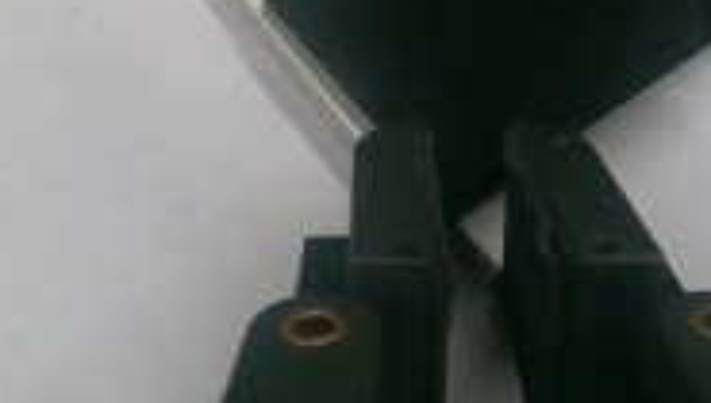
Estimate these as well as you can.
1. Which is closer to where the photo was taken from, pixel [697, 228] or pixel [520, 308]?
pixel [520, 308]
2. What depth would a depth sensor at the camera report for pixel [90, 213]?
0.115 meters
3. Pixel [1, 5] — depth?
0.131 meters
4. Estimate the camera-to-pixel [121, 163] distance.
0.119 meters
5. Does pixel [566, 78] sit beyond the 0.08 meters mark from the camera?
yes
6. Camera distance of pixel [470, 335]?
0.097 meters
